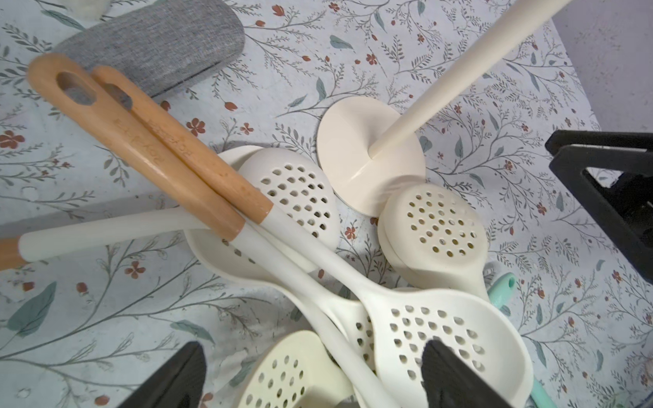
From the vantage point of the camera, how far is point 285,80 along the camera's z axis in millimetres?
284

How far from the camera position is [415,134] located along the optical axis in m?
0.329

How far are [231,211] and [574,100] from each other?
617 millimetres

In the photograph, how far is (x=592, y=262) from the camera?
38.1 centimetres

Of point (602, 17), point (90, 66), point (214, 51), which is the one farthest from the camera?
point (602, 17)

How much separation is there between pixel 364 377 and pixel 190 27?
0.304m

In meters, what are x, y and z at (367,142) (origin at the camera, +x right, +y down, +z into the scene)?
(0.045, -0.065, 0.293)

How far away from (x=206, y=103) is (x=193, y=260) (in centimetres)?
13.8

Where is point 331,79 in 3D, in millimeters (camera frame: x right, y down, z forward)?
(5, -137, 306)

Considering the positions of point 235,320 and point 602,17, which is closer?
point 235,320

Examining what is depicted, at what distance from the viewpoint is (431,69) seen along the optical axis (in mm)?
370

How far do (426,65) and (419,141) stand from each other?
0.391ft

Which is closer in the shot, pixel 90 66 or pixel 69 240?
pixel 69 240

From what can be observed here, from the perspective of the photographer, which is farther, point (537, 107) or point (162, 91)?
point (537, 107)

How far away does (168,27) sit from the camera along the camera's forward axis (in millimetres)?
219

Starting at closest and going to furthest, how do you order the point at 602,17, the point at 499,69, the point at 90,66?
the point at 90,66 < the point at 499,69 < the point at 602,17

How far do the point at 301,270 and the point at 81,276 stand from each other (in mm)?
157

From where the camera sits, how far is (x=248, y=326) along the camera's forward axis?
0.683 feet

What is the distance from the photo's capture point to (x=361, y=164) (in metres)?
0.283

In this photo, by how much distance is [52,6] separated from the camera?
220 mm

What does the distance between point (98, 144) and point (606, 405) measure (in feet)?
1.976

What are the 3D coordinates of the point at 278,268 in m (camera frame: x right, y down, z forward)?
(-0.035, 0.042, 0.182)

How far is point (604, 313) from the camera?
36.1 centimetres
